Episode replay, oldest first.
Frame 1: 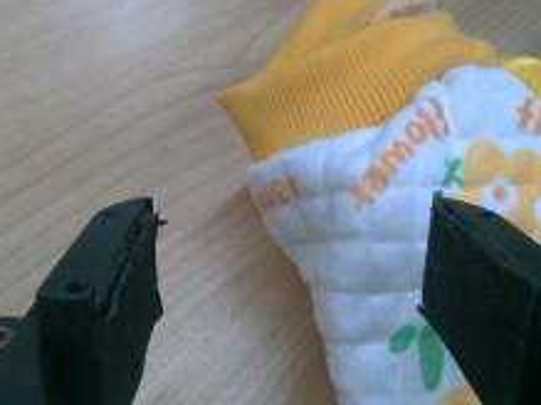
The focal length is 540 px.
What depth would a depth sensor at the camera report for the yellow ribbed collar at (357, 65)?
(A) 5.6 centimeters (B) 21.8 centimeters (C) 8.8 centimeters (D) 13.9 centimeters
(D)
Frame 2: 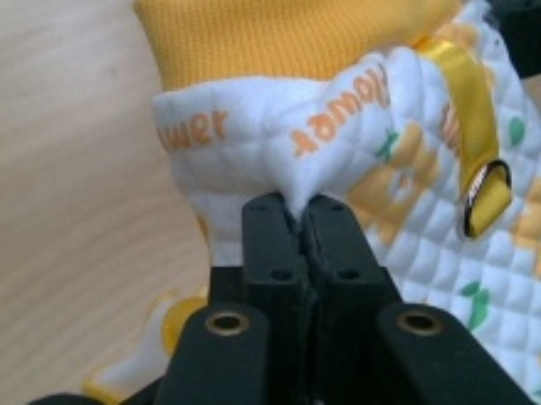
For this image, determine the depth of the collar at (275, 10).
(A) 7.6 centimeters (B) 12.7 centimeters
(B)
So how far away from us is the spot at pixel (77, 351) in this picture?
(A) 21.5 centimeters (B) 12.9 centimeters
(A)
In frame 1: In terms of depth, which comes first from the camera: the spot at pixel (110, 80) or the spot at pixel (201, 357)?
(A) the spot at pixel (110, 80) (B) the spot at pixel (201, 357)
(B)
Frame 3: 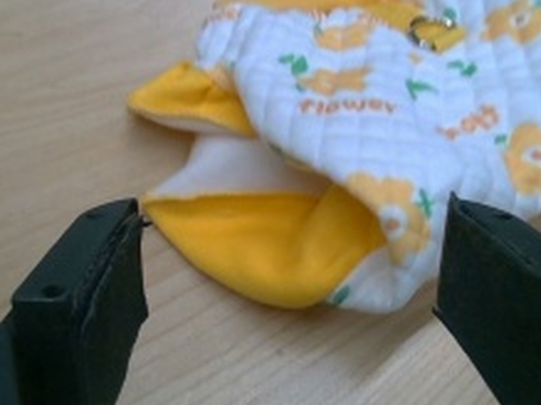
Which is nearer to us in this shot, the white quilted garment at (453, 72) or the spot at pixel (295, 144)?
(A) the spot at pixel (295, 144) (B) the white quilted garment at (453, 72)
(A)
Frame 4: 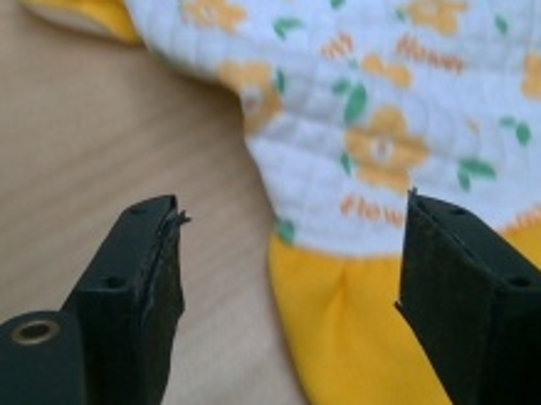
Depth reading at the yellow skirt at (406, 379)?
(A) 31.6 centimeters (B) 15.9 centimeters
(B)
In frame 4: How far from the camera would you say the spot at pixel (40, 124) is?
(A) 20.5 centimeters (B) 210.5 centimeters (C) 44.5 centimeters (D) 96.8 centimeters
(A)
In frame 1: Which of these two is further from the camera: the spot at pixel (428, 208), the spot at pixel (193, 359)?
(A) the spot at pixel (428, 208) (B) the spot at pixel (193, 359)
(B)
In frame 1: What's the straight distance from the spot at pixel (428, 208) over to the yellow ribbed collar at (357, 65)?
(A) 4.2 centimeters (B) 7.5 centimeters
(A)
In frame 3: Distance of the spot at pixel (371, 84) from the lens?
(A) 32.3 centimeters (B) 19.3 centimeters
(B)
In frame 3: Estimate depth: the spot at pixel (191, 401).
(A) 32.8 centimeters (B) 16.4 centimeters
(B)
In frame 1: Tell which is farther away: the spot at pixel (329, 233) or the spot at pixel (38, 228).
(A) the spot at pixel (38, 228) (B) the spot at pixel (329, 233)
(A)
